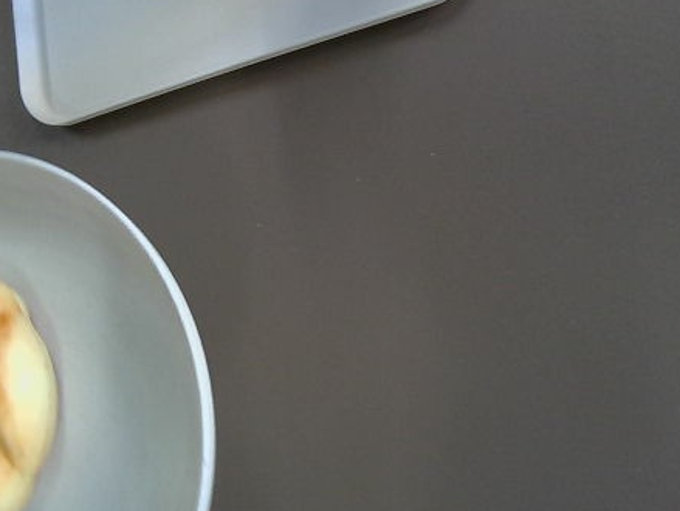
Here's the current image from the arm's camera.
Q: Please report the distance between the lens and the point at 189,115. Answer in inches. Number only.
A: 17
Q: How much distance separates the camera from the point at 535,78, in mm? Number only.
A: 364
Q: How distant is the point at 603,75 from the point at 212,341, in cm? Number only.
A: 25
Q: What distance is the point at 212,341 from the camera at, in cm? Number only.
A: 42
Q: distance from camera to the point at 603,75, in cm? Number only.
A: 35
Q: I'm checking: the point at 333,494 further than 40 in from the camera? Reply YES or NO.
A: NO
